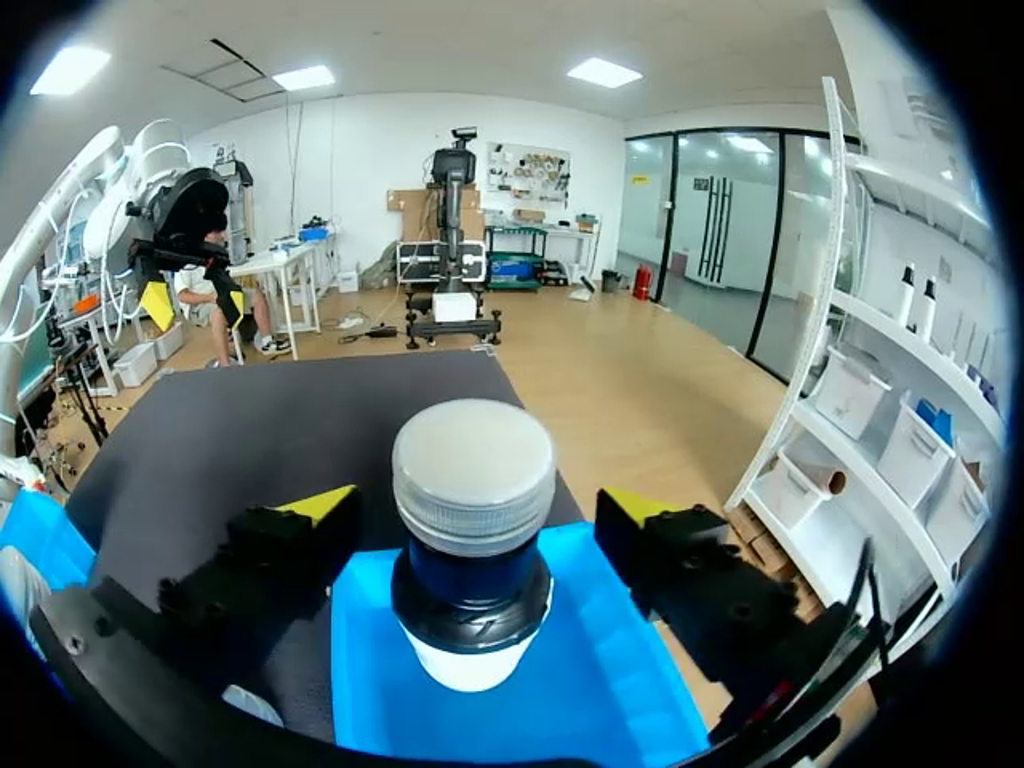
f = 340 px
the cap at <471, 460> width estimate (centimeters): 3.5
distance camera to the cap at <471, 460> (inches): 2.7
